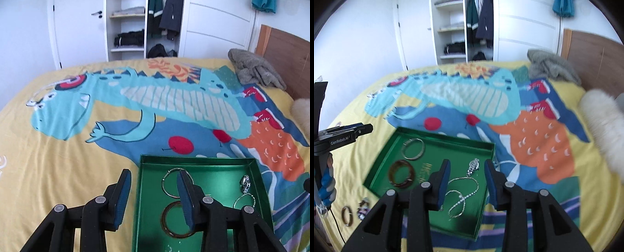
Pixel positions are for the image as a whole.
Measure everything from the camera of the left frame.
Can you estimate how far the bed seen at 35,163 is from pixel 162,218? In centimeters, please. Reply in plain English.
In the real scene, pixel 162,218 and the bed seen at 35,163 are separated by 35.5 cm, point to point.
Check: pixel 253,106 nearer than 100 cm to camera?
Yep
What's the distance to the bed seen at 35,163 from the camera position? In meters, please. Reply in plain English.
Along the camera's viewing axis, the bed seen at 35,163 is 0.276 m out.
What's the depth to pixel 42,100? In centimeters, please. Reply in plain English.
Pixel 42,100 lies at roughly 51.3 cm from the camera.
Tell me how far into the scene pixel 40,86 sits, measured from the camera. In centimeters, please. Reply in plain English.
Pixel 40,86 lies at roughly 64.4 cm from the camera.
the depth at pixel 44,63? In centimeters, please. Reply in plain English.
In this image, the depth of pixel 44,63 is roughly 150.3 cm.
